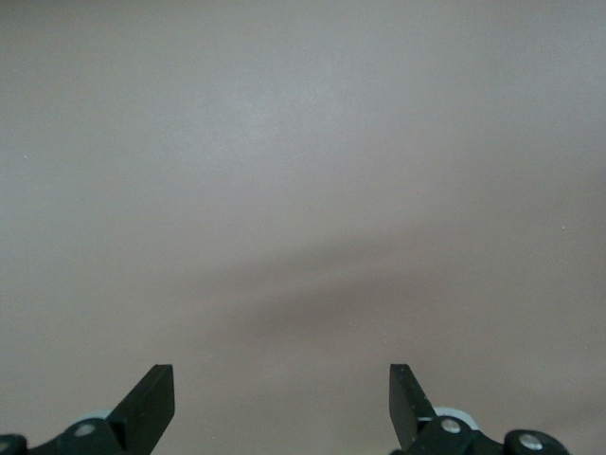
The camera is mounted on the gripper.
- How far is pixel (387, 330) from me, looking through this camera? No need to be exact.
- about 61 cm
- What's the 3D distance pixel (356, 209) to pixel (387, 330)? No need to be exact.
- about 21 cm
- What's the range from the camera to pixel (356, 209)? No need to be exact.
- about 57 cm
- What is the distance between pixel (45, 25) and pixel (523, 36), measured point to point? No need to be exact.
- about 69 cm
